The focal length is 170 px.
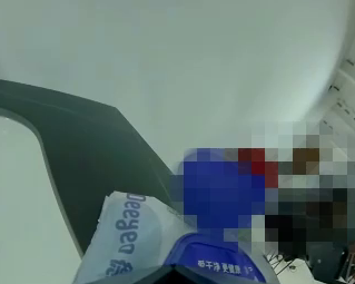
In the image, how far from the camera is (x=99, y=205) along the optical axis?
0.445 feet

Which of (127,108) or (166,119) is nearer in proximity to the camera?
(127,108)

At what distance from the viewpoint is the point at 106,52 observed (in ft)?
0.985

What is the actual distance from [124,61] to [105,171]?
0.836ft

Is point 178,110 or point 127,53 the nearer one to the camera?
point 127,53

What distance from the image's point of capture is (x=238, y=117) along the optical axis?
88.1cm

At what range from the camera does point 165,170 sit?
0.269 metres

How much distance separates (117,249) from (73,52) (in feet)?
1.044

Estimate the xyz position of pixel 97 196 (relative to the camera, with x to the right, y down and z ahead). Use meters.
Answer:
(-0.076, 0.049, 0.143)

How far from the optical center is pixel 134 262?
0.082 metres

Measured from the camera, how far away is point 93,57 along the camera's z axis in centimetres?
28.8

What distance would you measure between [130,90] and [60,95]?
15.6 centimetres

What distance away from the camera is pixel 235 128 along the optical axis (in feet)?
3.132

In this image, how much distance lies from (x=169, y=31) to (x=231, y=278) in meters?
0.428

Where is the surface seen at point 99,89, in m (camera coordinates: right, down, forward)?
(-0.159, -0.114, 0.336)

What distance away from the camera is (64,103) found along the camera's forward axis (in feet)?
0.862

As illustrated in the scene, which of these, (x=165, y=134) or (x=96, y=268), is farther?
(x=165, y=134)
